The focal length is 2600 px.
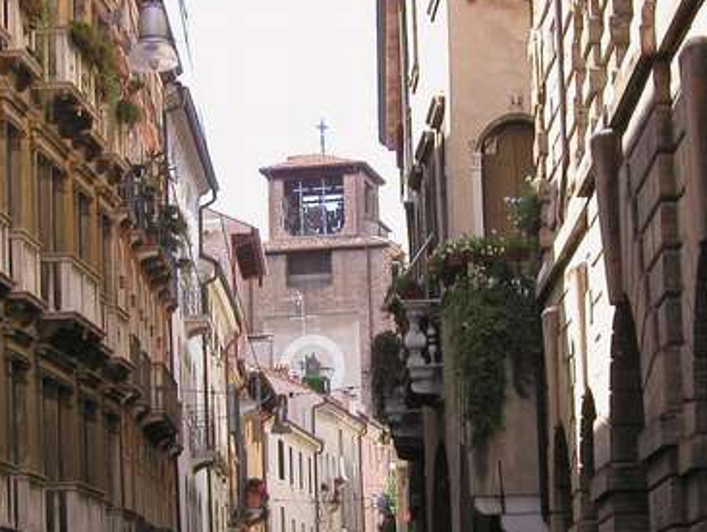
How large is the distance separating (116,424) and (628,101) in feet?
83.4

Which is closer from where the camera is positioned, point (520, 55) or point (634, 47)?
point (634, 47)

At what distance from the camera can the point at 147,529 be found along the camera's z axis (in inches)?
1797

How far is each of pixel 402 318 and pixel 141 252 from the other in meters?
11.6

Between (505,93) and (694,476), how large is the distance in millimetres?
16808

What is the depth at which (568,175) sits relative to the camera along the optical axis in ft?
82.0

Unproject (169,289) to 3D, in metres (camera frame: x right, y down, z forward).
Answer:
(-3.78, 0.47, 53.17)

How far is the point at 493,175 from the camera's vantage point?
33.9 metres

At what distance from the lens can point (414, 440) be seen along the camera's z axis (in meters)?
44.1

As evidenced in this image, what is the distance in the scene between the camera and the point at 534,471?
29162 millimetres

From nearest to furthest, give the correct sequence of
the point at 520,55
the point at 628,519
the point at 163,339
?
the point at 628,519 < the point at 520,55 < the point at 163,339

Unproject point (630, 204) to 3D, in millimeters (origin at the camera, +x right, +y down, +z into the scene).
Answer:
(2093, -466, 19655)

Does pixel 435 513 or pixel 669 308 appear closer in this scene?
pixel 669 308

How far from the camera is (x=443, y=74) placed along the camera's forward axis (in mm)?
34490

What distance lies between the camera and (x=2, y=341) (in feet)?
111

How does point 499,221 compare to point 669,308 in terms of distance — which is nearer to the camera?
point 669,308

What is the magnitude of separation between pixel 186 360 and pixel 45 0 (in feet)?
76.9

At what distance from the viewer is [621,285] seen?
66.4 feet

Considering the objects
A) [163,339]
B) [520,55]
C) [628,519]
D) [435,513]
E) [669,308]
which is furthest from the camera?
[163,339]

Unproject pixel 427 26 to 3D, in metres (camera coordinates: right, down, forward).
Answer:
(1.06, -3.41, 37.14)

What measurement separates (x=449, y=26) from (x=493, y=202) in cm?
235

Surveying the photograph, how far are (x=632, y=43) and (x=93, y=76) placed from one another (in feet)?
77.0

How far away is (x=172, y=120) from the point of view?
60891mm
